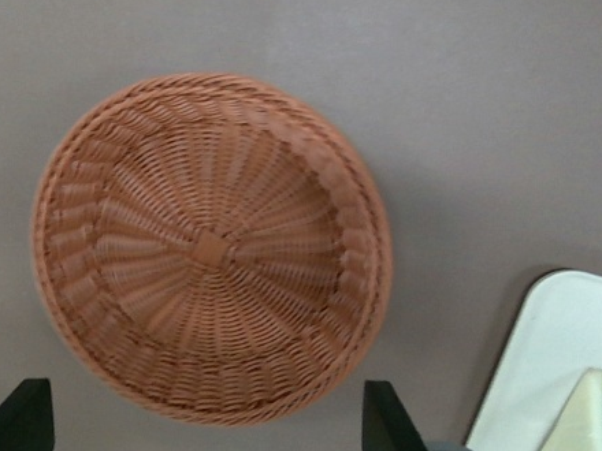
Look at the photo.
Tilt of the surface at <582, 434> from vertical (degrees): 3
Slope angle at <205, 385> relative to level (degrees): 56
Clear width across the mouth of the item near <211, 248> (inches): 10.8
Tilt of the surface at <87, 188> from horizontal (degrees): 58
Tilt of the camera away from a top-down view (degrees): 14
